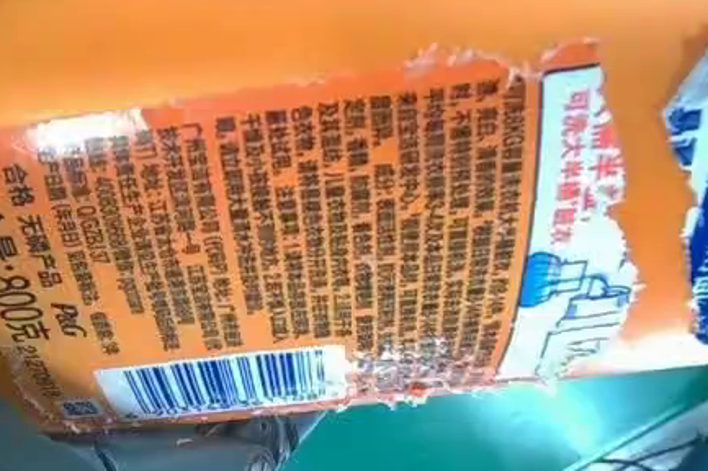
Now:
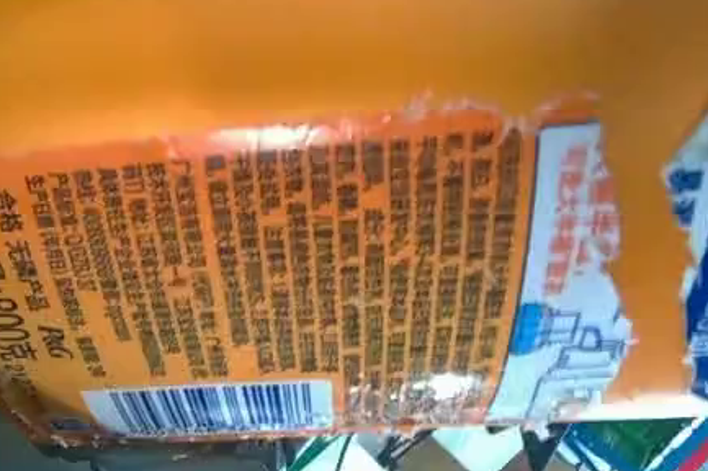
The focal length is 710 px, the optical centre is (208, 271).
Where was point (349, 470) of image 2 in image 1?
out of view
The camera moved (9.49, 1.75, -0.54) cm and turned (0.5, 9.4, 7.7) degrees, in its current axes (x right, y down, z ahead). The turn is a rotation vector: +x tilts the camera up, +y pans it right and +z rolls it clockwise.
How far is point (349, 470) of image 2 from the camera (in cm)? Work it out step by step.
Same point in image 1: out of view, so can't triangulate
Estimated depth ~ 75.3 cm
